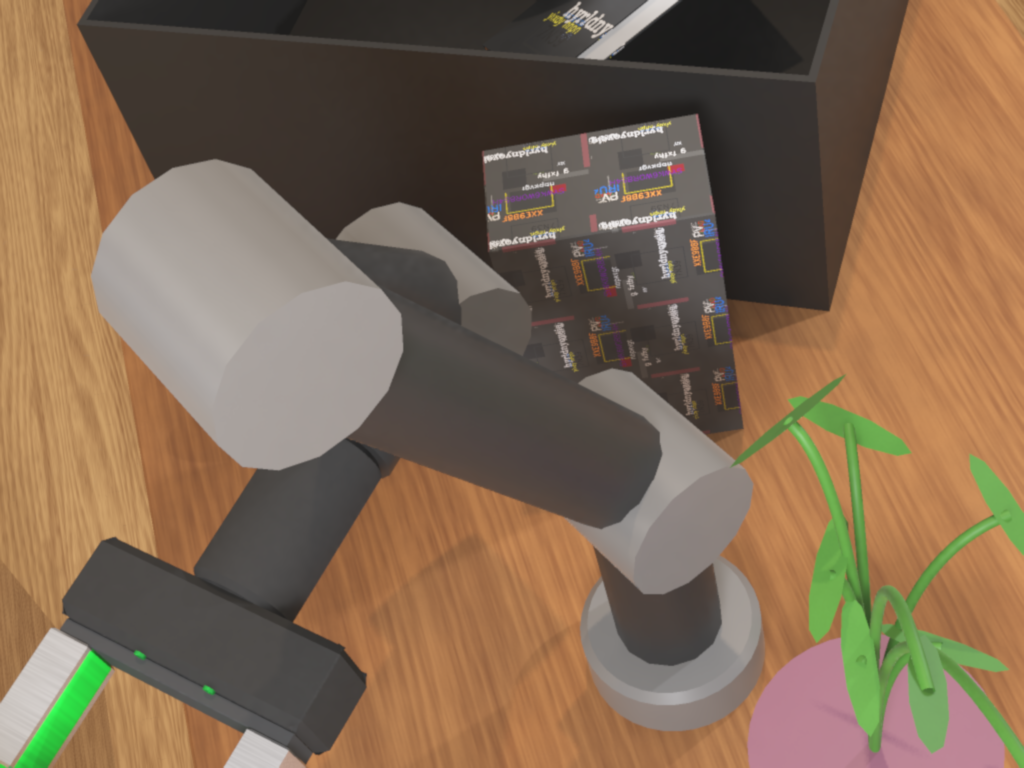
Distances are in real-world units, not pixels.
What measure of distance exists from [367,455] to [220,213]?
216 mm

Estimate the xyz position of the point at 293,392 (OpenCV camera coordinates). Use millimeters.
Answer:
(-62, 2, 490)

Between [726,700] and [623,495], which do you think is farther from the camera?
[726,700]

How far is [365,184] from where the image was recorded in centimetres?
96.8

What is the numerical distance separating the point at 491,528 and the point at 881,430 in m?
0.332

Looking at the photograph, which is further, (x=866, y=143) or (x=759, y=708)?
(x=866, y=143)

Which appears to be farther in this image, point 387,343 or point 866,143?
point 866,143

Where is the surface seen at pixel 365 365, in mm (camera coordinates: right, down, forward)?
(-43, -5, 503)

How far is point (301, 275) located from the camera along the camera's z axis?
0.475 meters

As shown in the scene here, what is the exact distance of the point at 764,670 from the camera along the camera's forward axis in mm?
816

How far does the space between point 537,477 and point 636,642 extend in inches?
7.42

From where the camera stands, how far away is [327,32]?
114.8 cm

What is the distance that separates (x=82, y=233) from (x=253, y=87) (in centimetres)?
156.5

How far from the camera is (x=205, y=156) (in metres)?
0.992

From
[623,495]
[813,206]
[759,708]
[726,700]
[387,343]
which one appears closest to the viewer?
[387,343]

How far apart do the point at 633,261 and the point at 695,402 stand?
11.6 centimetres

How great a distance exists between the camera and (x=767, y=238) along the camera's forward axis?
0.902 meters

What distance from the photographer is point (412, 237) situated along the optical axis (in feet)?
2.361

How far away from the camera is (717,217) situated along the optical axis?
0.901 metres

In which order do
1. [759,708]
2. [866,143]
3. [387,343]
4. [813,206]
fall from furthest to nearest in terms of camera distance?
1. [866,143]
2. [813,206]
3. [759,708]
4. [387,343]

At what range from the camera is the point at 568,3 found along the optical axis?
1.031 metres

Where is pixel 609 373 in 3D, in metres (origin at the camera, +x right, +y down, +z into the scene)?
(0.040, -0.004, 0.713)

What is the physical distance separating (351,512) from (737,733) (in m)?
0.229
